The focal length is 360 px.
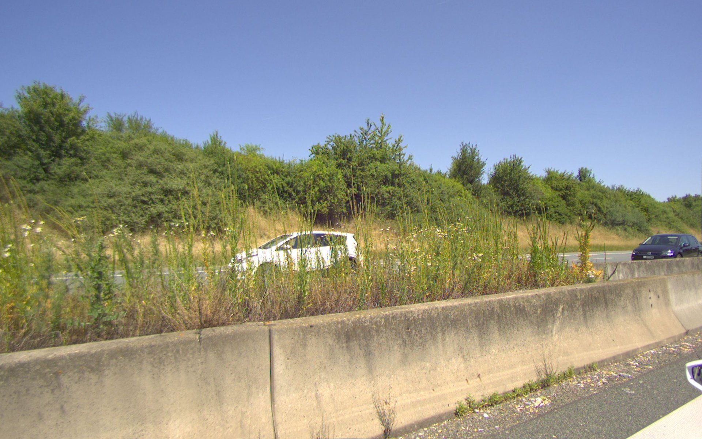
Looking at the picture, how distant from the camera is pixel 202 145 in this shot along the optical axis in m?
28.3

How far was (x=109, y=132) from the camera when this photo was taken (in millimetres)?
24044

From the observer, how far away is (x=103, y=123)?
2515cm

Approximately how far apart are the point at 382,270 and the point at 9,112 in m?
28.0

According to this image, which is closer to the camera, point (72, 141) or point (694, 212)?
point (72, 141)

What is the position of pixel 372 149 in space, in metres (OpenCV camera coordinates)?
(1.76, -6.62, 34.27)

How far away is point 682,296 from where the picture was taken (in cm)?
572

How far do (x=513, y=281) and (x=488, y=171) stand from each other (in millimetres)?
44055

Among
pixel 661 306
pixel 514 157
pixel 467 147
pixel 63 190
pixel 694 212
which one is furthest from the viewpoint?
pixel 694 212

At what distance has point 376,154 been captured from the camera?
114 feet

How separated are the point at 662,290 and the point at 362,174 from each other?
2792 cm

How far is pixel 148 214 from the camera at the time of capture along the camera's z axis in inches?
915

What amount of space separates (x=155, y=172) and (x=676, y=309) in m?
25.8

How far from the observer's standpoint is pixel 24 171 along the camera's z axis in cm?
2066

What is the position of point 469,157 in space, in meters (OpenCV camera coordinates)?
(13.13, -7.04, 40.76)

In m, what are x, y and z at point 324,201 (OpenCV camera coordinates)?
(-2.28, -1.59, 28.36)

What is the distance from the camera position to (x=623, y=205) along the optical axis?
54.2m

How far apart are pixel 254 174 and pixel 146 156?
729cm

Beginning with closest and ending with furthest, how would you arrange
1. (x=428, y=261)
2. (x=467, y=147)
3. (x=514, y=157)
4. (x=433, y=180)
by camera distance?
1. (x=428, y=261)
2. (x=433, y=180)
3. (x=467, y=147)
4. (x=514, y=157)

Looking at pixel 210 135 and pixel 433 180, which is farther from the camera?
pixel 433 180

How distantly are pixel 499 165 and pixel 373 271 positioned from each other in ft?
147

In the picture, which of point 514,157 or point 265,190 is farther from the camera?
point 514,157

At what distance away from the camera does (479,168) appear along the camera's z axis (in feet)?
137
